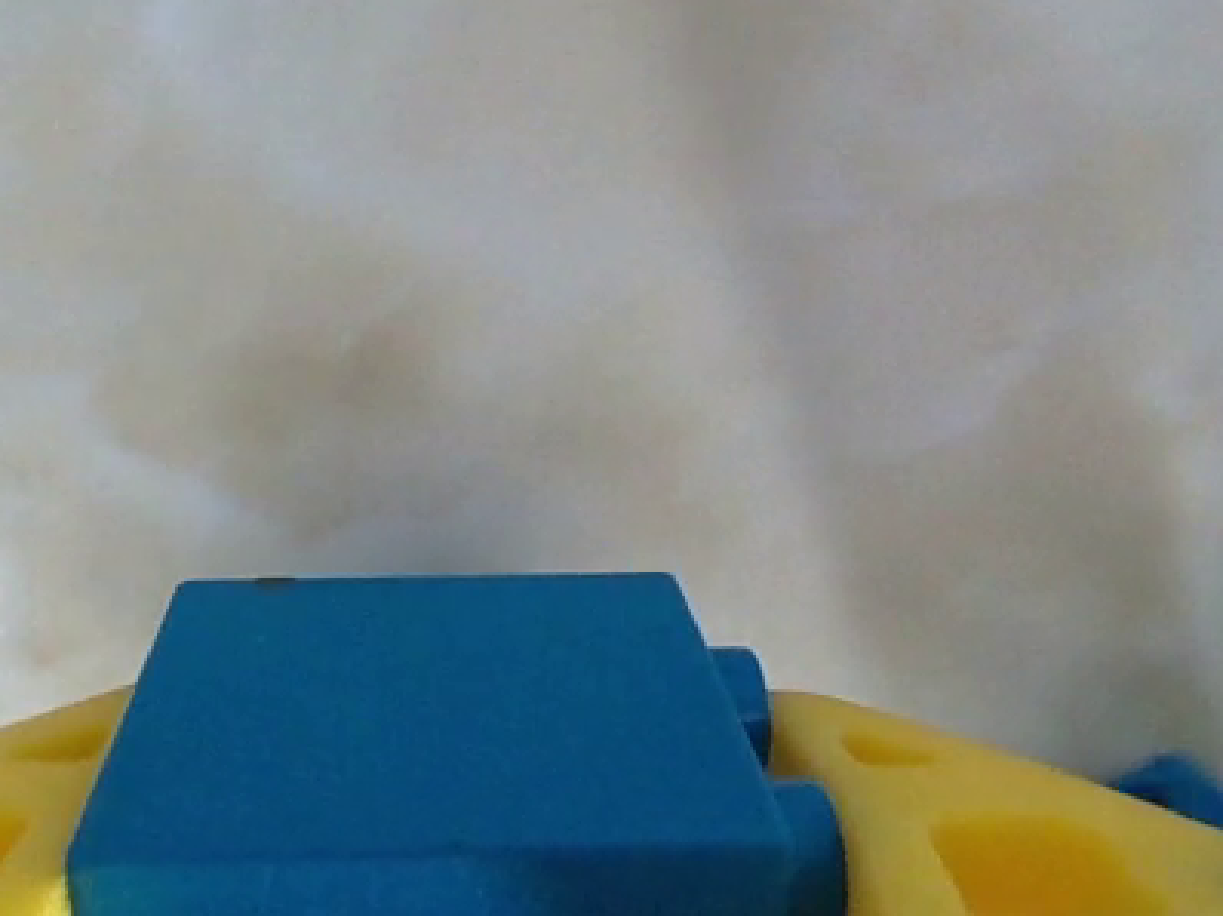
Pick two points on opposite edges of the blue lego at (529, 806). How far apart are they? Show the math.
Actual size ≈ 4.4 cm
Edges: (87, 806), (828, 806)
Size in pixels = 828 − 87 = 741 px
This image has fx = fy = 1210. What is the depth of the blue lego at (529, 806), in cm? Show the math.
Distance from the camera = focal length × actual size ÷ size in pixels = 1210 × 4.4 ÷ 741 = 7.2 cm
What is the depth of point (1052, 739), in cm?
12.9
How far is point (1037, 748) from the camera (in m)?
0.129
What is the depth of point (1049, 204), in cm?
11.8
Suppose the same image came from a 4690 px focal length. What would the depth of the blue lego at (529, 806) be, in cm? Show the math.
Distance from the camera = focal length × actual size ÷ size in pixels = 4690 × 4.4 ÷ 741 = 27.8 cm
